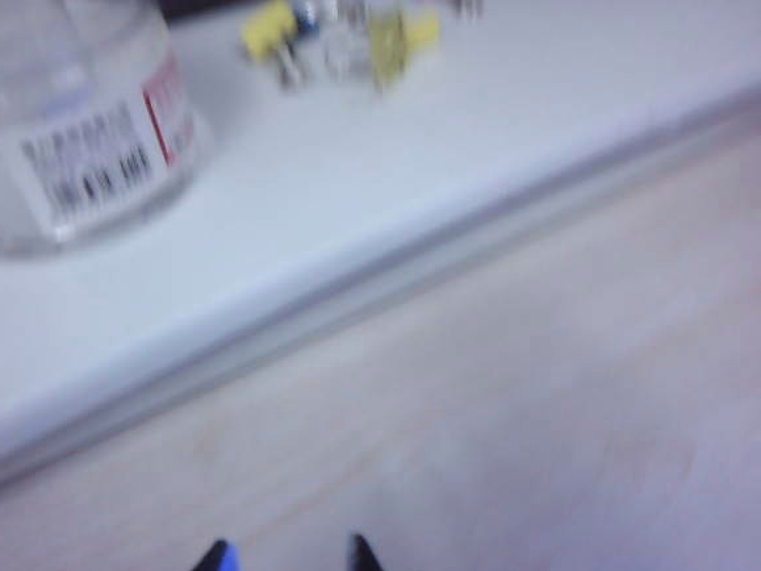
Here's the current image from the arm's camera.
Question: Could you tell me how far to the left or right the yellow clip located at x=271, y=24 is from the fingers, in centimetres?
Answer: left: 3

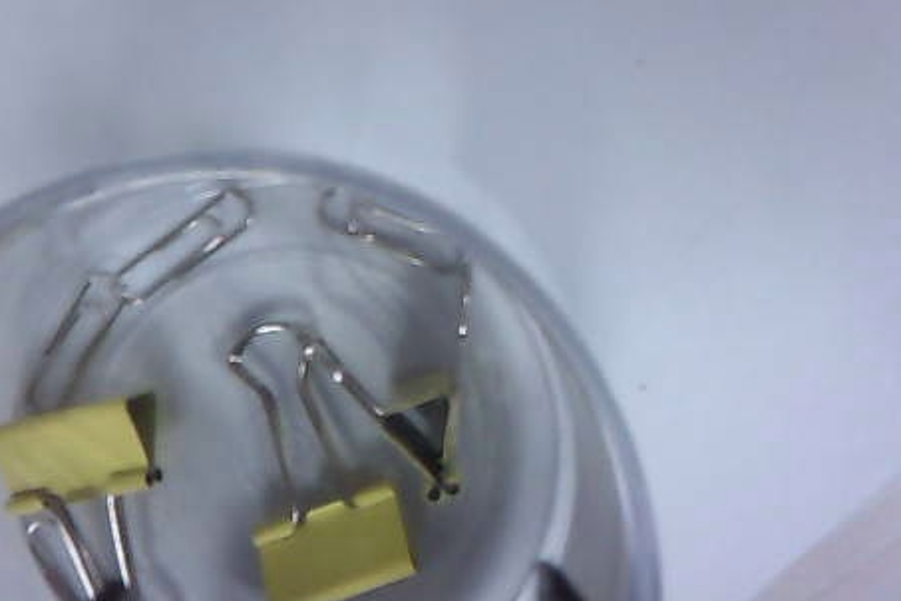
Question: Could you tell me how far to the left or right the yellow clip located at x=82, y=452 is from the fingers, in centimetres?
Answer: left: 5

